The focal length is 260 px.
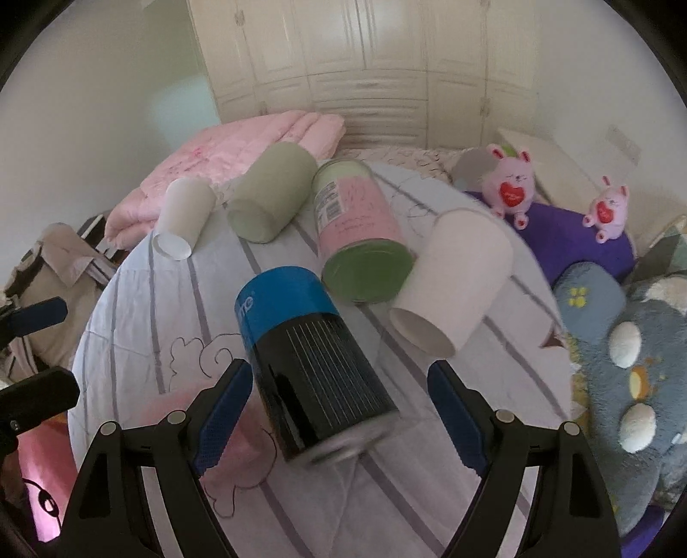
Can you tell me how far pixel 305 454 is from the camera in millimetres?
100

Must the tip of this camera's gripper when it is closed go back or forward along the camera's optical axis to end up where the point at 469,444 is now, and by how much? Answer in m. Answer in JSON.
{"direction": "back", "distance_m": 0.062}

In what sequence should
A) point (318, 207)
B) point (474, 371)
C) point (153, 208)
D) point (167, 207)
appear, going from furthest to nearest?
point (153, 208)
point (167, 207)
point (318, 207)
point (474, 371)

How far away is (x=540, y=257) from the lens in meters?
0.460

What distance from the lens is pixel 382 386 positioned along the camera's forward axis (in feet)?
0.422

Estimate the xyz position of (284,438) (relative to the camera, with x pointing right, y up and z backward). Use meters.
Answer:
(-0.025, -0.067, -0.109)

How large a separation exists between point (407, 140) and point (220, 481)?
6.577 feet

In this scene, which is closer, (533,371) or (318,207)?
(533,371)

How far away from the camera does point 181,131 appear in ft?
7.336

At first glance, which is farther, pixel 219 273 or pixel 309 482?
pixel 219 273

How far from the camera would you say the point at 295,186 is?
0.258 metres

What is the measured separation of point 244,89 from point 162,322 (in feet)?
6.784

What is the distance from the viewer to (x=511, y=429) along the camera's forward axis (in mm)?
61

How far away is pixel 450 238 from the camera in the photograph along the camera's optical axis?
15.9cm

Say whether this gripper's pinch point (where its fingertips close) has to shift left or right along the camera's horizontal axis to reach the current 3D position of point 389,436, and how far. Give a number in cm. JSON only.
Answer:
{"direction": "right", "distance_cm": 3.0}

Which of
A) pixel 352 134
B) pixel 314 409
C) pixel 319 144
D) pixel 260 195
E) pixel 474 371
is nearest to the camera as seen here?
pixel 314 409

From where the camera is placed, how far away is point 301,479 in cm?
13.4

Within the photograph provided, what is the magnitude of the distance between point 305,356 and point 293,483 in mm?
90

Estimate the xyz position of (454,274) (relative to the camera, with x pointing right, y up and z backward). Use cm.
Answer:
(6.9, 1.2, -14.7)

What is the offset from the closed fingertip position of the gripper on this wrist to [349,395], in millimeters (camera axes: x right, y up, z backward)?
(4, -8, 18)

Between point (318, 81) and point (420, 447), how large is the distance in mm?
1989

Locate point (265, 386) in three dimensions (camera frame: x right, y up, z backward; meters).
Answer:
(-0.037, -0.046, -0.124)

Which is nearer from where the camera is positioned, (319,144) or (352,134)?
(319,144)

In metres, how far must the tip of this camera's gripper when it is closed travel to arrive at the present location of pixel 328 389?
0.018

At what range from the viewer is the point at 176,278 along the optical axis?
0.262 meters

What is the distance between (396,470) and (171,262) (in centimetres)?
32.0

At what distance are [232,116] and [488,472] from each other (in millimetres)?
2354
